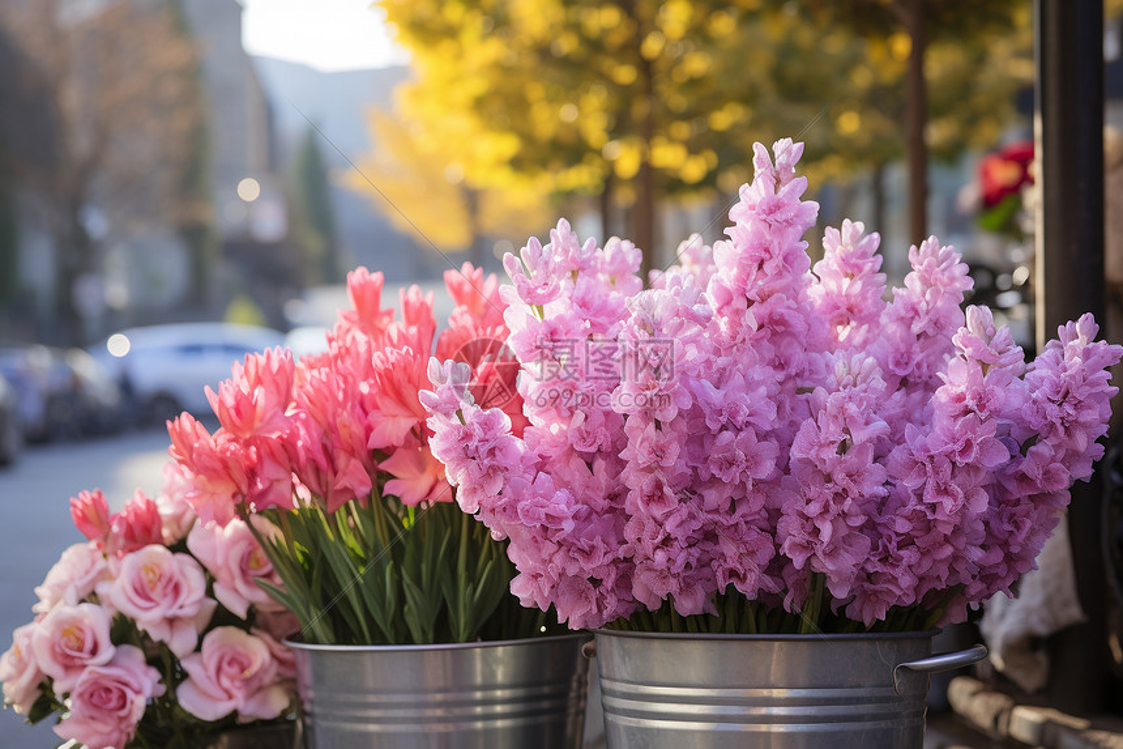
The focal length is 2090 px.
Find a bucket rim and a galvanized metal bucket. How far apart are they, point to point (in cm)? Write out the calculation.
Bucket rim: pixel (765, 637), depth ≈ 155.1 cm
Galvanized metal bucket: pixel (768, 690), depth ≈ 156.2 cm
Difference in the image plane ≈ 4.2 cm
Depth difference = 156.2 − 155.1 = 1.1 cm
Distance = √(difference in the image plane² + depth difference²) = √(4.2² + 1.1²) = 4.3 cm
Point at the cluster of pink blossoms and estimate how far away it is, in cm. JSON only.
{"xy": [344, 405], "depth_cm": 176.2}
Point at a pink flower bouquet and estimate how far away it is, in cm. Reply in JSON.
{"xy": [363, 473], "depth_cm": 174.2}
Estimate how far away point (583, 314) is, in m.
1.56
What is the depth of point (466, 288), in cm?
192.5
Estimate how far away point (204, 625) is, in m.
1.93
